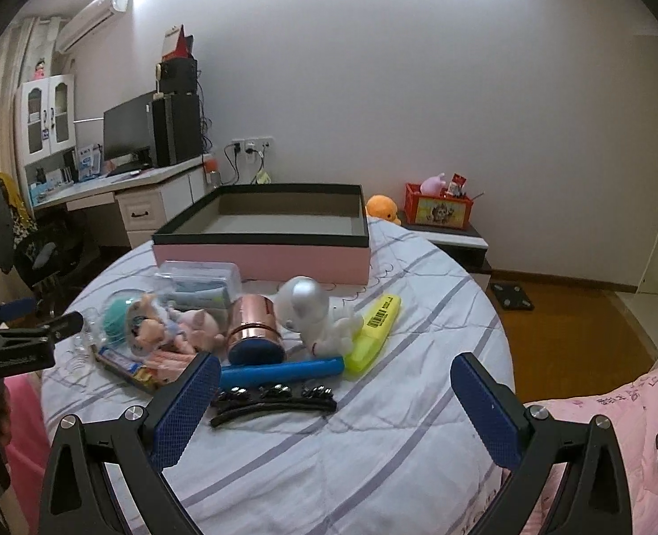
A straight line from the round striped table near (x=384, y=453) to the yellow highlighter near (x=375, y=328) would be 4.3 inches long.
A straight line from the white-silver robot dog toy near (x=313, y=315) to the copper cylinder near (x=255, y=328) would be 1.8 inches long.
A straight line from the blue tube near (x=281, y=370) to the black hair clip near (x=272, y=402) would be 0.9 inches long.
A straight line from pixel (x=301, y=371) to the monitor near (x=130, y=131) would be 71.0 inches long.
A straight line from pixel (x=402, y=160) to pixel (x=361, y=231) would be 45.9 inches long.
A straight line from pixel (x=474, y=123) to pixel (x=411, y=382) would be 59.0 inches long.
